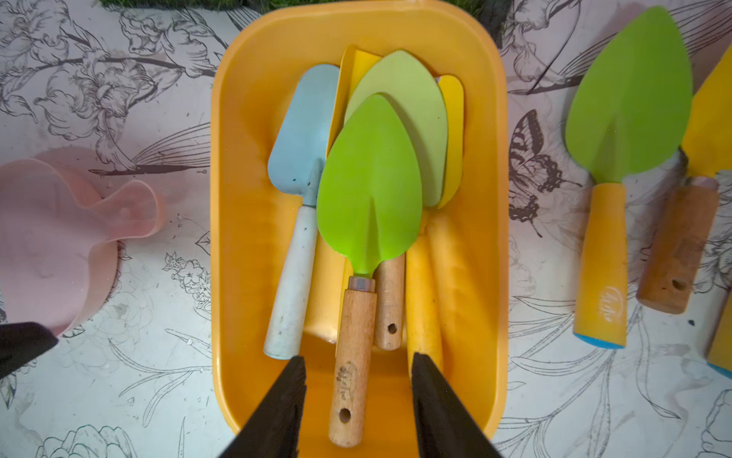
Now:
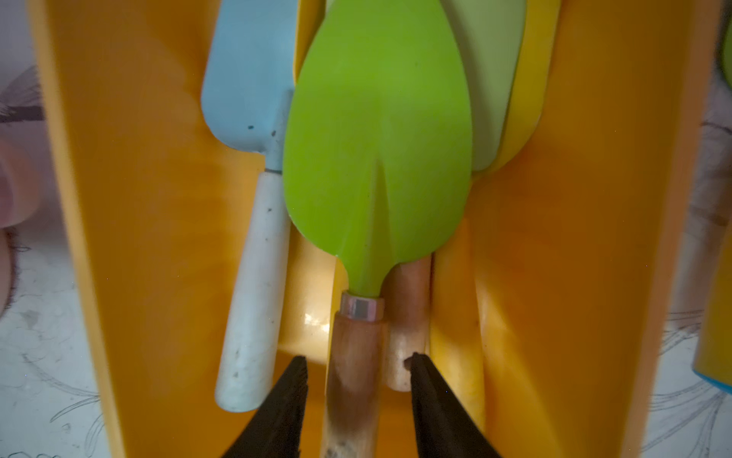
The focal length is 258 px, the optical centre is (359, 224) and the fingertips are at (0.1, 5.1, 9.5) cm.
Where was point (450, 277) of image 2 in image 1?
[415, 270]
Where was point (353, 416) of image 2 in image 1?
[356, 345]
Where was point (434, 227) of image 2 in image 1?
[401, 236]
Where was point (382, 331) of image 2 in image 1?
[374, 297]
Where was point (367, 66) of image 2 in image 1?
[364, 153]
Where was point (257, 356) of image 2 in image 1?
[294, 322]
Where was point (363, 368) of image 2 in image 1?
[361, 317]
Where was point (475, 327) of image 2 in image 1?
[432, 303]
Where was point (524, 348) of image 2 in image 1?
[466, 321]
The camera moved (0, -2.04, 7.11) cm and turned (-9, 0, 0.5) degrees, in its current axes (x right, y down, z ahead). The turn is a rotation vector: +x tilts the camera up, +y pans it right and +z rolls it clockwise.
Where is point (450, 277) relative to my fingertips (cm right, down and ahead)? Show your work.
Same point in image 1: (415, 270)
Lens distortion: small
Corrected for the turn = (415, 270) rotated by (9, 0, -0.5) degrees = (414, 229)
Shift in y = 229 - 277 = -48 px
Pixels from centre = 229 - 224 = 5 px
Depth = (focal length · move down - pixels from centre · move ahead) / shift = (258 · (-2.04) - 5 · 7.11) / (-48) = (-526.32 - 35.55) / (-48) = -561.87 / (-48) = 11.7 cm
Right of the camera ≈ 4.1 cm
Down from the camera ≈ 2.2 cm
From the fingertips = (right, down, depth) - fingertips = (4.1, 2.2, 11.7) - (0.1, 5.1, 9.5) = (4.0, -2.9, 2.2) cm
Is that point where the fingertips would close? no
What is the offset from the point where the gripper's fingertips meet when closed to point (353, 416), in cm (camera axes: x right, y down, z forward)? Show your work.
Same point in image 1: (356, 345)
Lens distortion: small
Corrected for the turn = (356, 345) rotated by (9, 0, -0.5) degrees = (357, 299)
Shift in y = 299 - 416 = -117 px
Pixels from centre = 299 - 224 = 75 px
Depth = (focal length · move down - pixels from centre · move ahead) / shift = (258 · (-2.04) - 75 · 7.11) / (-117) = (-526.32 - 533.25) / (-117) = -1059.57 / (-117) = 9.1 cm
Right of the camera ≈ -0.2 cm
Down from the camera ≈ 6.3 cm
From the fingertips = (right, down, depth) - fingertips = (-0.2, 6.3, 9.1) - (0.1, 5.1, 9.5) = (-0.3, 1.2, -0.4) cm
Is that point where the fingertips would close? yes
